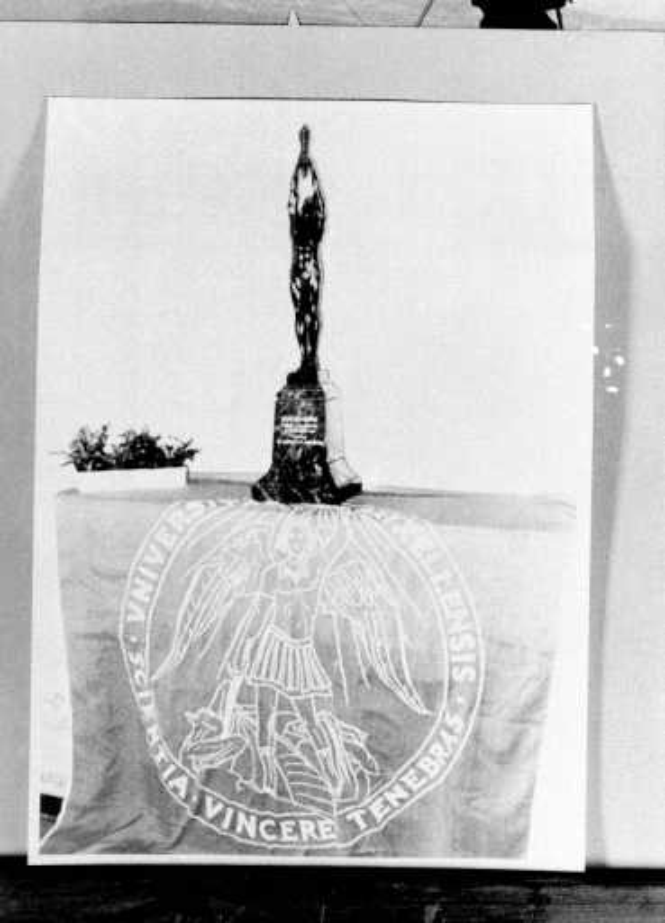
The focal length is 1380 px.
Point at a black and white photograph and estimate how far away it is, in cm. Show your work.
Location: (312, 484)
Edges: (307, 862), (318, 105)
Apparent size = √((318 − 307)² + (862 − 105)²) = 757 px
Physical size ≈ 23.7 cm
Depth = focal length × physical size / apparent size = 1380 × 23.7 / 757 = 43.2 cm
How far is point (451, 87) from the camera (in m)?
0.43
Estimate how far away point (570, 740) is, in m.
0.43
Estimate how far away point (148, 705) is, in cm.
43.3
